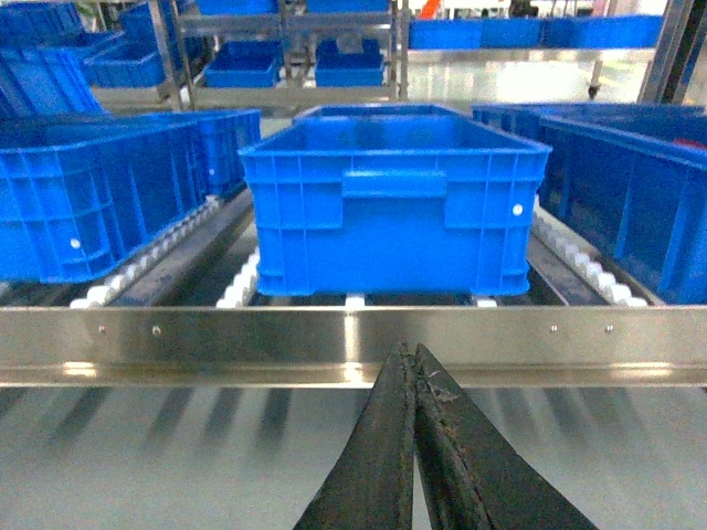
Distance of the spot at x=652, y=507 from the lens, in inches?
approx. 24.9 inches
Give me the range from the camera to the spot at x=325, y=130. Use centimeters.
approx. 84.0 centimeters
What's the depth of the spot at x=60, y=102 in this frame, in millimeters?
approx. 1083 millimeters
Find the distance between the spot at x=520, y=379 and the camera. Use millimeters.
approx. 476 millimeters
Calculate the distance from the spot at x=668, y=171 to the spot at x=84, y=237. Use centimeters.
approx. 69.0 centimeters
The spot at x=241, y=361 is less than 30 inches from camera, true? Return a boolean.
true
